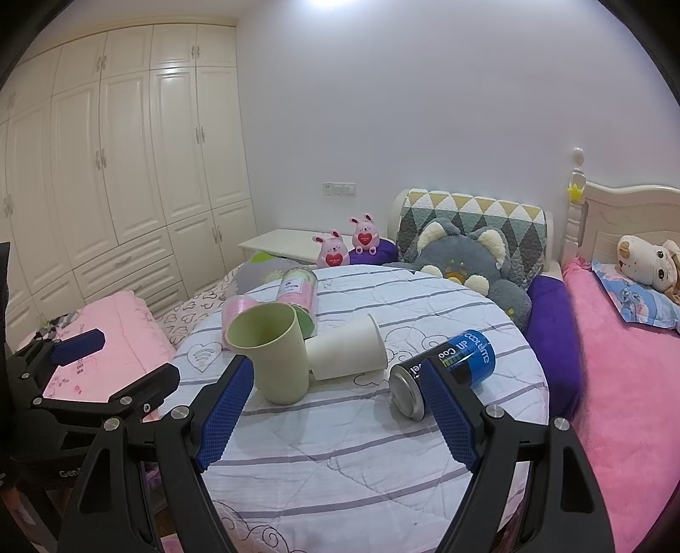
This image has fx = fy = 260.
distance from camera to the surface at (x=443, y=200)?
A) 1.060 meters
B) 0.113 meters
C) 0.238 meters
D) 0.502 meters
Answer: A)
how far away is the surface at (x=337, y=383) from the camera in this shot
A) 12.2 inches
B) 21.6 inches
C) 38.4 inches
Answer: A)
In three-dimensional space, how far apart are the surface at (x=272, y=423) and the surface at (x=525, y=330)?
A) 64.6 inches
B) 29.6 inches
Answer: B)
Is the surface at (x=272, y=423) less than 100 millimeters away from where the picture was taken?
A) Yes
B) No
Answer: B)
